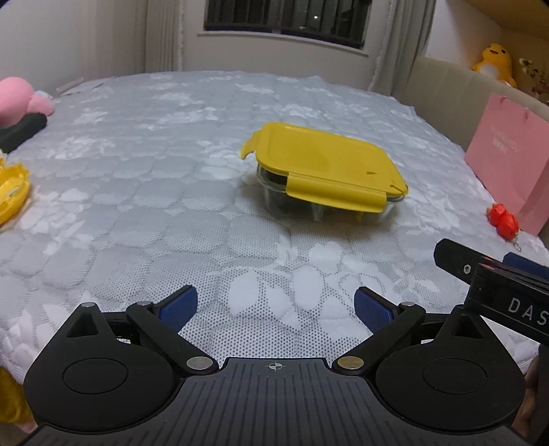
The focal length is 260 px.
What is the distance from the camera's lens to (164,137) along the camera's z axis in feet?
1.53

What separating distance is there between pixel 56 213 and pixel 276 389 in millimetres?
380

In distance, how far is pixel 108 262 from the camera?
0.23 metres

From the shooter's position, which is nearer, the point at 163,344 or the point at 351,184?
the point at 163,344

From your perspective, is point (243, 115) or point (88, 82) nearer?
point (243, 115)

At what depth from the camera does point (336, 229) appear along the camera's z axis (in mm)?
312

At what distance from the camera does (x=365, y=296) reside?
12.2 cm

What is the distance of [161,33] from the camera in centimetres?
150.2

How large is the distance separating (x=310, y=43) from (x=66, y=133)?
1919mm

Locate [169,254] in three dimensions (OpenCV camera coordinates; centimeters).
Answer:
(-10.9, 3.0, 25.1)

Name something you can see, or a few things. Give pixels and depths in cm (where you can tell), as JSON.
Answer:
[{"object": "yellow lid", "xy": [326, 165], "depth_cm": 30.0}, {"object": "white patterned mattress", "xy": [137, 192], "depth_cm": 32.2}, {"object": "pink plush", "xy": [17, 100]}, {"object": "pink paper bag", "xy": [511, 158]}, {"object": "small red toy", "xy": [503, 220]}]

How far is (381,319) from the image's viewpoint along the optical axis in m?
0.10

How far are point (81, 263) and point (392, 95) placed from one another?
7.356 ft

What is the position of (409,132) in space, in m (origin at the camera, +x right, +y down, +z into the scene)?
(0.432, -0.296, 0.703)

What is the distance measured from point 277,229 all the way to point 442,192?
1.216 ft

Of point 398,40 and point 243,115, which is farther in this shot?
point 398,40

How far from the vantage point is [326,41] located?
5.554ft

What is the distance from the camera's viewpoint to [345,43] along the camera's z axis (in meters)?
1.71
